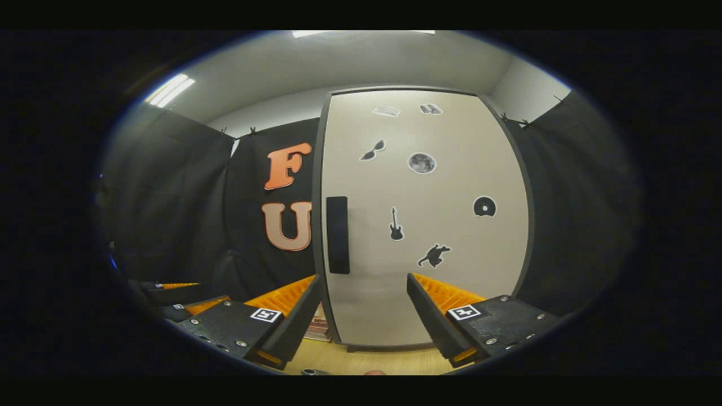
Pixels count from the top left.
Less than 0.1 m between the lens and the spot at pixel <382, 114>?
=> no
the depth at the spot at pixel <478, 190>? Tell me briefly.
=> 0.248 m or so.
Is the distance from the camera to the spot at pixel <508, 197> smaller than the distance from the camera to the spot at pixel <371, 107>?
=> yes
